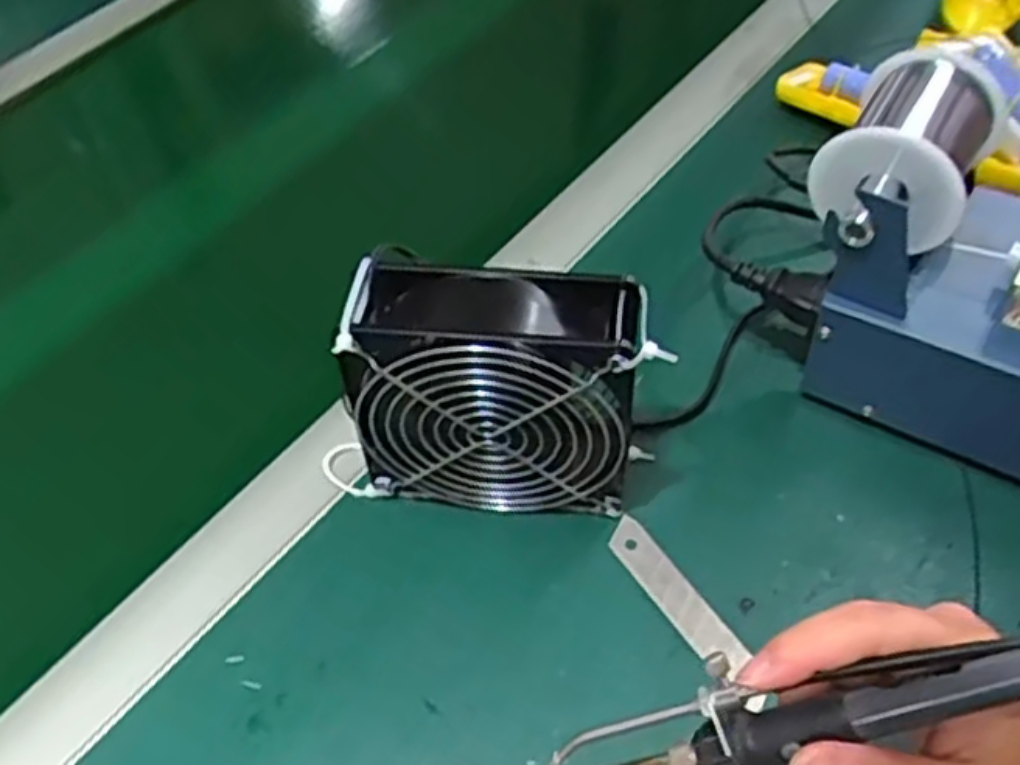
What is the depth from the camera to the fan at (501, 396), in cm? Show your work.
Edge pixels: (332, 355), (676, 355)
Physical size across the line of sight ≈ 15.5 cm
Size in the image = 676 - 332 = 344 px
Focal length ≈ 980 px
Depth = focal length * physical size / size in the image = 980 * 15.5 / 344 = 44.2 cm
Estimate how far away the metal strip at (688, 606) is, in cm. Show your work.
Edge pixels: (615, 526), (739, 670)
Physical size across the line of sight ≈ 8.4 cm
Size in the image = sqrt((739 - 615)^2 + (670 - 526)^2) = 190 px
Depth = focal length * physical size / size in the image = 980 * 8.4 / 190 = 43.3 cm
